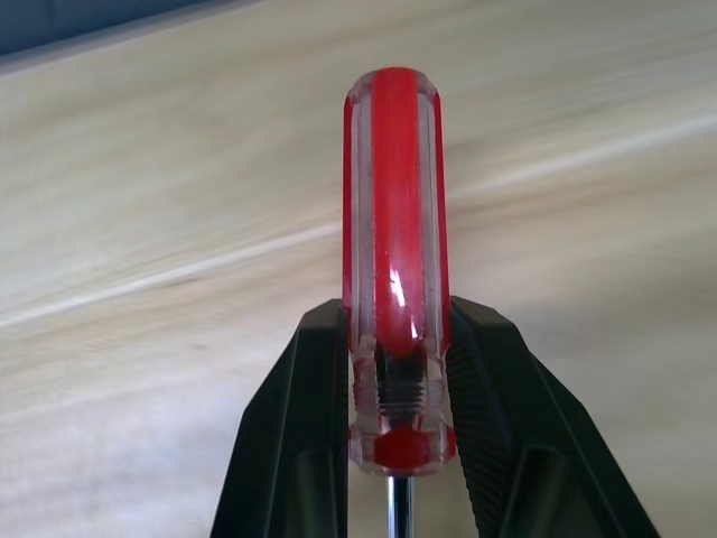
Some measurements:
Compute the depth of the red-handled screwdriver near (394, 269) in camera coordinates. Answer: 8.7 centimetres
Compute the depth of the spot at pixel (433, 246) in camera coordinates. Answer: 9.0 centimetres
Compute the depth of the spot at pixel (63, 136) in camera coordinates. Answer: 15.6 centimetres
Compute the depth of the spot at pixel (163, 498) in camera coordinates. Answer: 11.6 centimetres
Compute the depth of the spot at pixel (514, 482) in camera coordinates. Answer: 6.1 centimetres
